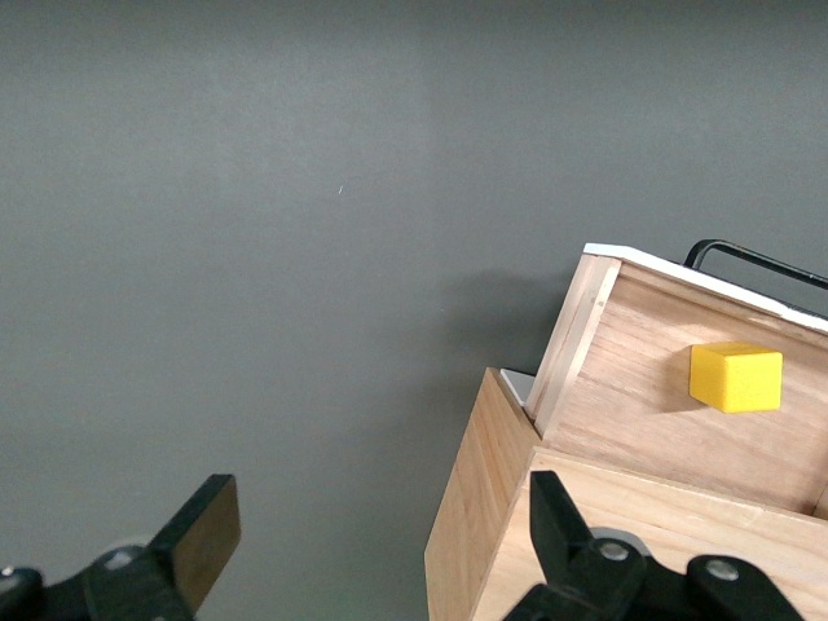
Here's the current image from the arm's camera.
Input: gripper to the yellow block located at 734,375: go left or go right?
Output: right
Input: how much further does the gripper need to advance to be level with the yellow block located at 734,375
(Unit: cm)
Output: 24
